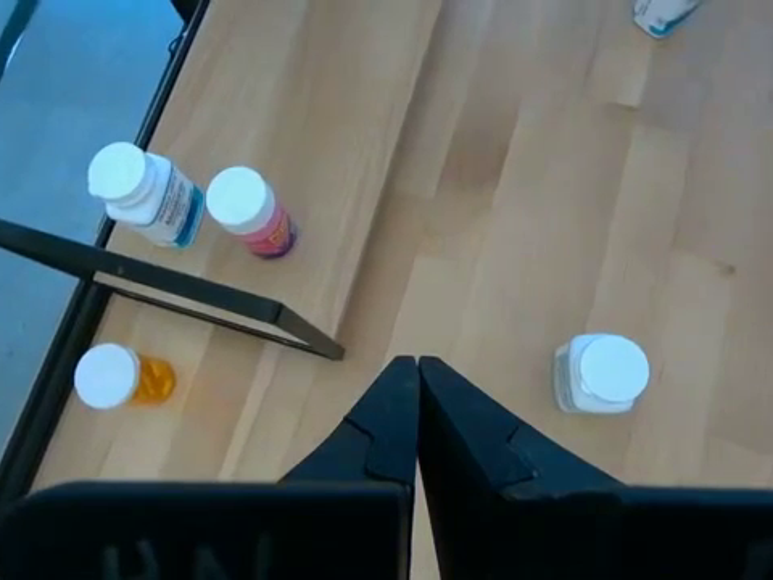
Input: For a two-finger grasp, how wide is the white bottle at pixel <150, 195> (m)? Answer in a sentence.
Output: The span of the white bottle at pixel <150, 195> from edge to edge is 0.049 meters.
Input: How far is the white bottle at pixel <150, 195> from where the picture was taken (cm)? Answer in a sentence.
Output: The white bottle at pixel <150, 195> lies at roughly 33.2 centimeters from the camera.
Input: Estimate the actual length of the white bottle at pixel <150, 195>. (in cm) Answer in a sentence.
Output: Lengthwise, the white bottle at pixel <150, 195> comes in at around 8.4 centimeters.
